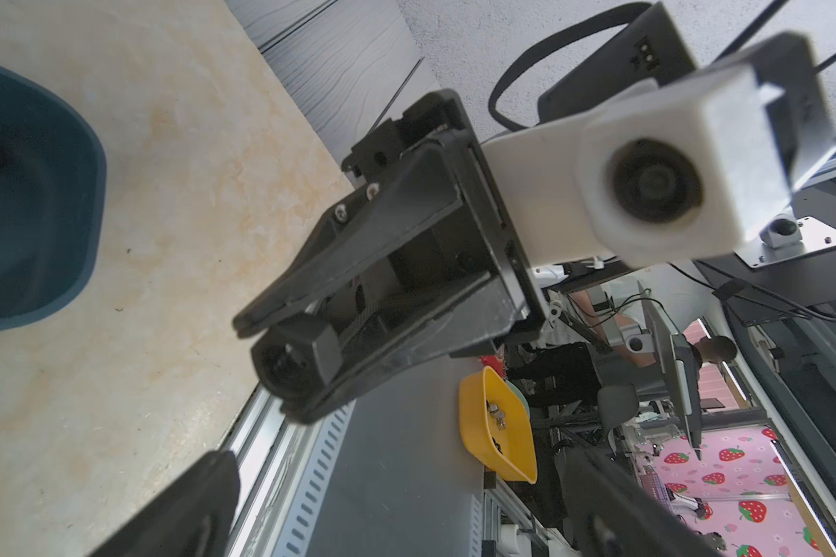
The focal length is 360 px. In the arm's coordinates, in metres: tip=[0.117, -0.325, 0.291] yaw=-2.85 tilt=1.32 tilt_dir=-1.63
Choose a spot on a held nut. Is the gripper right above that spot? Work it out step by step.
Held nut: pixel (295, 362)
Spot straight below the gripper: (42, 518)
Error right in the picture: about -0.030 m, after correcting for the viewing angle (in raw pixels, the point is right of the landing spot)
Error up in the picture: about 0.017 m
Picture right, in the arm's axes = (cos(yaw), sin(yaw)) = (cos(-2.85), sin(-2.85)) = (-0.958, -0.287)
Picture up, in the arm's axes = (-sin(yaw), cos(yaw)) = (0.287, -0.958)
Move = error right * picture right + error up * picture up = -0.030 * (-0.958, -0.287) + 0.017 * (0.287, -0.958) = (0.034, -0.008) m
Target = tip + move = (0.117, -0.325) + (0.034, -0.008) = (0.151, -0.333) m
Length of the move = sqrt(0.034^2 + (-0.008)^2) = 0.035 m
Lined up (within 0.02 m)? 0.035 >= 0.02, so no
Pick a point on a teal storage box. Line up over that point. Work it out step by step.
Teal storage box: pixel (52, 152)
Spot straight below the gripper: (42, 518)
Error right in the picture: about -0.106 m, after correcting for the viewing angle (in raw pixels, the point is right of the landing spot)
Error up in the picture: about 0.203 m
Picture right, in the arm's axes = (cos(yaw), sin(yaw)) = (cos(-2.85), sin(-2.85)) = (-0.958, -0.287)
Picture up, in the arm's axes = (-sin(yaw), cos(yaw)) = (0.287, -0.958)
Move = error right * picture right + error up * picture up = -0.106 * (-0.958, -0.287) + 0.203 * (0.287, -0.958) = (0.160, -0.164) m
Target = tip + move = (0.117, -0.325) + (0.160, -0.164) = (0.277, -0.489) m
Length of the move = sqrt(0.160^2 + (-0.164)^2) = 0.229 m
Already lined up (within 0.02 m)? 0.229 >= 0.02, so no
